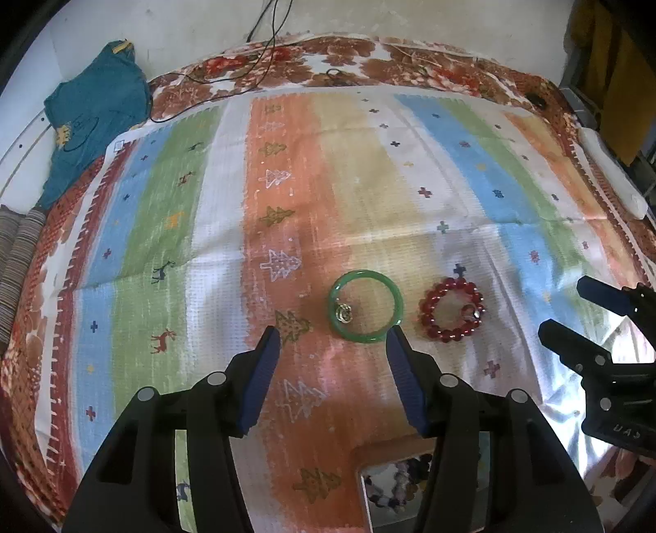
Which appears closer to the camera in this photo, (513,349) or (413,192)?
(513,349)

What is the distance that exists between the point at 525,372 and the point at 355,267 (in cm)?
22.6

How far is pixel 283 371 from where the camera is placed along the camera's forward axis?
208 millimetres

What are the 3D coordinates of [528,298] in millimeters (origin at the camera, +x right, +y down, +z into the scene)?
(241, 34, 240)

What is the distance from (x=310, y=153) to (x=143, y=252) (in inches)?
10.79

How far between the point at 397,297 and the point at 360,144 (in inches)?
9.79

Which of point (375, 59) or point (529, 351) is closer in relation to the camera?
point (529, 351)

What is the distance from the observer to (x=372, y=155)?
0.341m

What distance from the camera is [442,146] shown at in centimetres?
36.5

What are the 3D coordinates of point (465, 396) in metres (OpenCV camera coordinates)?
(0.042, 0.040, 0.065)

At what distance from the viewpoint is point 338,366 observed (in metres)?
0.214

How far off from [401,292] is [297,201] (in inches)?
6.43

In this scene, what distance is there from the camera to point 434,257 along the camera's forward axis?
0.863ft

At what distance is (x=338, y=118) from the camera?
39.3cm

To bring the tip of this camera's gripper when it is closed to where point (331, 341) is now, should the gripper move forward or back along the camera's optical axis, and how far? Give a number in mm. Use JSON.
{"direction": "forward", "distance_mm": 94}

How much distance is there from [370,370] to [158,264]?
26.6cm

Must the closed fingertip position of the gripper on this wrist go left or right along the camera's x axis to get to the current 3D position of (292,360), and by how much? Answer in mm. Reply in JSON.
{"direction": "left", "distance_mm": 35}

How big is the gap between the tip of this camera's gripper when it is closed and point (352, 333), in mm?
102

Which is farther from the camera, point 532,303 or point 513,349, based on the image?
point 532,303

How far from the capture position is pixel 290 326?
23.0cm

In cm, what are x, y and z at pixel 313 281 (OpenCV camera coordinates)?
(-1.9, 1.1, 25.2)

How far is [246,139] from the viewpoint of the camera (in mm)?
359

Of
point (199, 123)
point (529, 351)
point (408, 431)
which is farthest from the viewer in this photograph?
point (199, 123)

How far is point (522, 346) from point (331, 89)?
23.43 inches

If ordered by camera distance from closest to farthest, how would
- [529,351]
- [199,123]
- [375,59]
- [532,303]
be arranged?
[529,351] → [532,303] → [199,123] → [375,59]

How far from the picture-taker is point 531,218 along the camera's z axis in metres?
0.302

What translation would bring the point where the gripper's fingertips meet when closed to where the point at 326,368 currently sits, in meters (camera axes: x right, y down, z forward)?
(-0.005, 0.052, 0.081)
